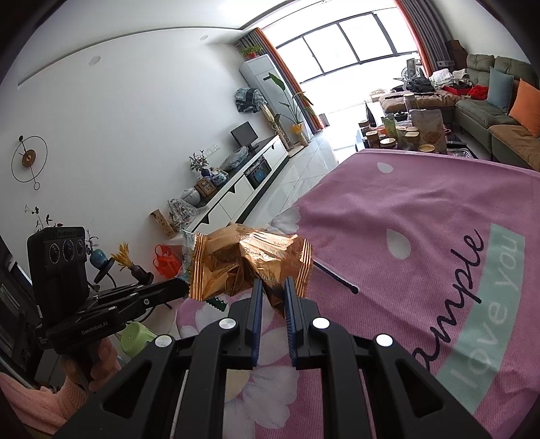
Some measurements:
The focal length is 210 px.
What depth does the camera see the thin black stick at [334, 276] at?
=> 0.19m
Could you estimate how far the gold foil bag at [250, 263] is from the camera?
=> 0.14m
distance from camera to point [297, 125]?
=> 2.95m
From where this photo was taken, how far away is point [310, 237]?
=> 0.24m
